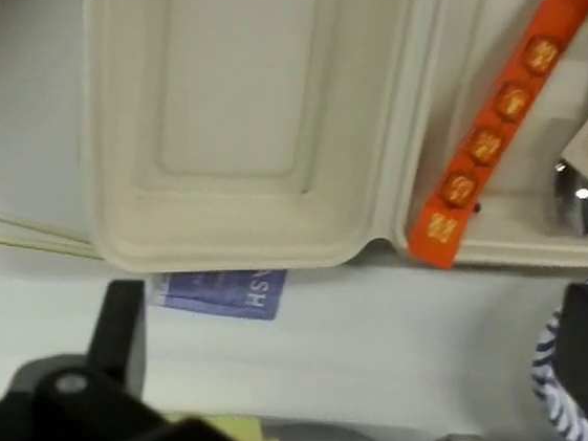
Between pixel (394, 176) and pixel (454, 273), how much farther out is the latter (millimeters)? Number only.

66

What is the distance between pixel (562, 273) and the purple packet at (223, 294), measured point to point (millimeters)? Number only.

209

Need depth of the purple packet at (223, 294) from the camera. (in millimeters) Number only.

468

Need depth of pixel (356, 6) from the camera. (in millimeters) Number only.

408

I need to know which of pixel (520, 116) and pixel (562, 273) is farther from the camera.

pixel (562, 273)

Where along the depth axis is pixel (364, 296), counting from the camera (millimeters)? Number only.

485

Estimate the distance between the camera and pixel (130, 241). (in millimeters) Number only.

393

